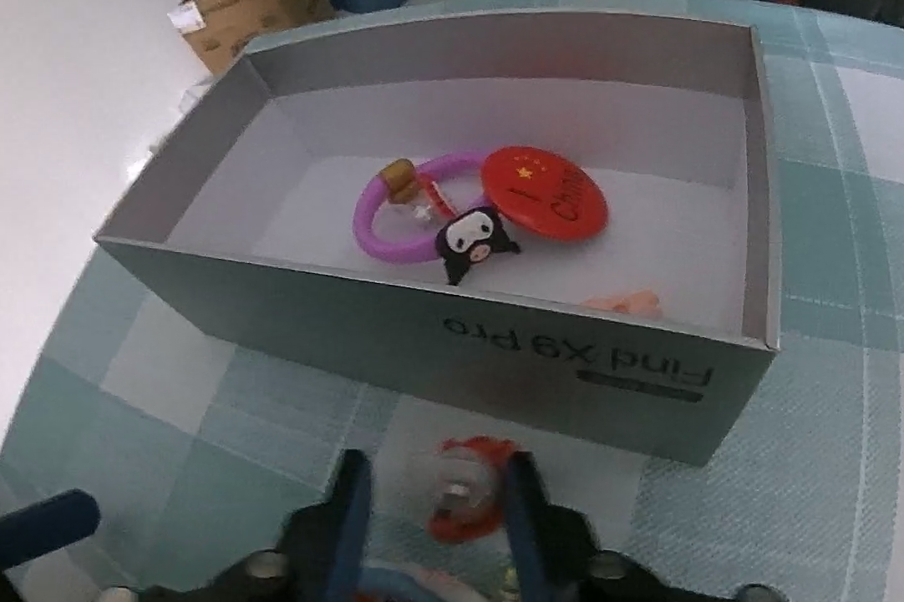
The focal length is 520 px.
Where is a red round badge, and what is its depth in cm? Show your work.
Location: (548, 195)
Endpoints: (483, 162), (606, 224)
Apparent size = sqrt((606 - 483)**2 + (224 - 162)**2) = 138 px
True size ~ 4.2 cm
Distance = focal length * true size / apparent size = 520 * 4.2 / 138 = 15.8 cm
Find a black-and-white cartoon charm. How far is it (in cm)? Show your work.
Location: (474, 237)
Endpoints: (442, 258), (503, 226)
Apparent size = sqrt((503 - 442)**2 + (258 - 226)**2) = 69 px
True size ~ 2.0 cm
Distance = focal length * true size / apparent size = 520 * 2.0 / 69 = 15.1 cm
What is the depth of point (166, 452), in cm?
16.4
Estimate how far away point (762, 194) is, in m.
0.082
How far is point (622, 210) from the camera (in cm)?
15.3
